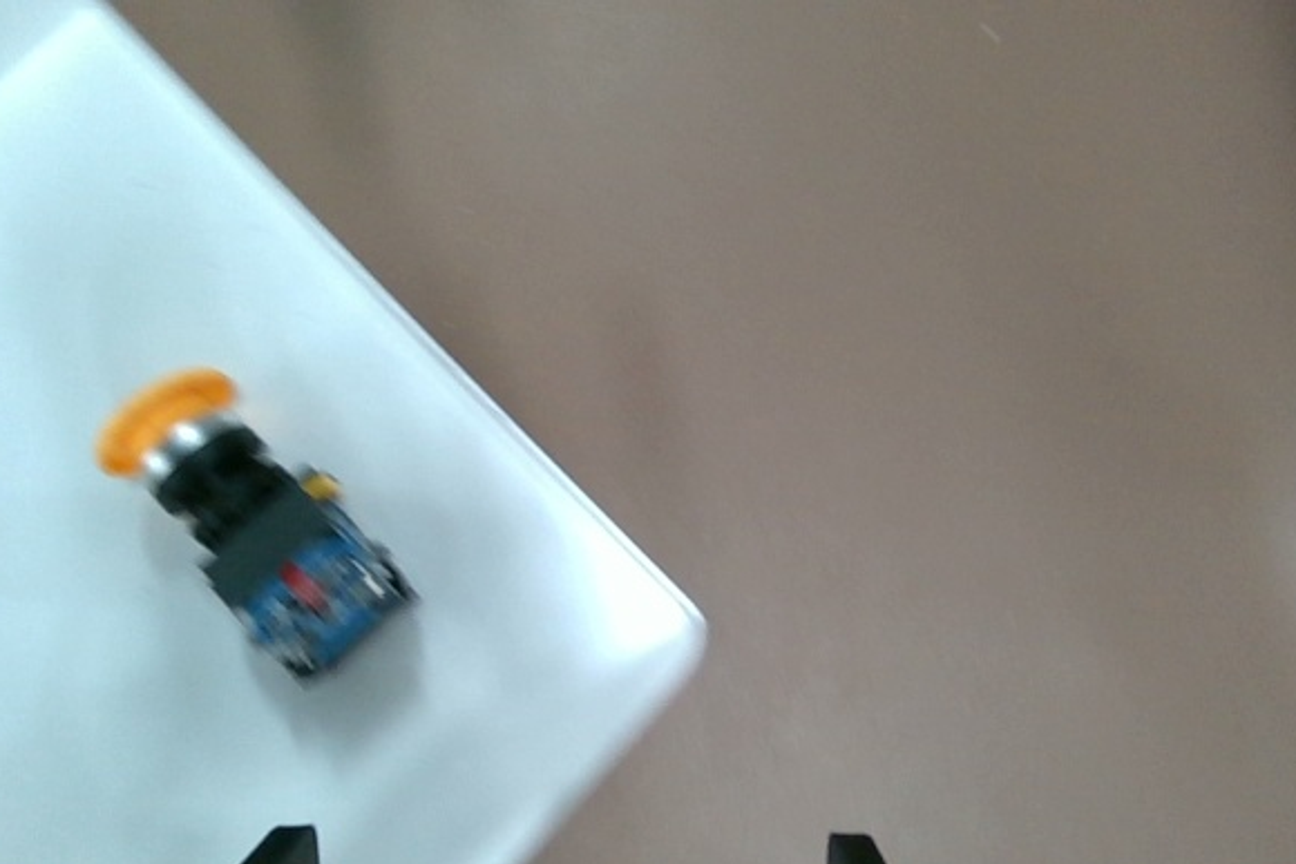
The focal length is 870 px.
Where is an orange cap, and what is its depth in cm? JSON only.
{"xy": [193, 391], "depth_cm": 23.4}
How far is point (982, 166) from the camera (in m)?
0.465
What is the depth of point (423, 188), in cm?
45.9
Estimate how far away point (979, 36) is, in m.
0.470
